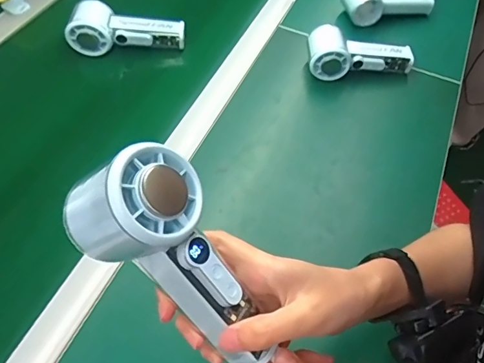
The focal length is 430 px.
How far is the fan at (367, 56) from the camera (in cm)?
61.7
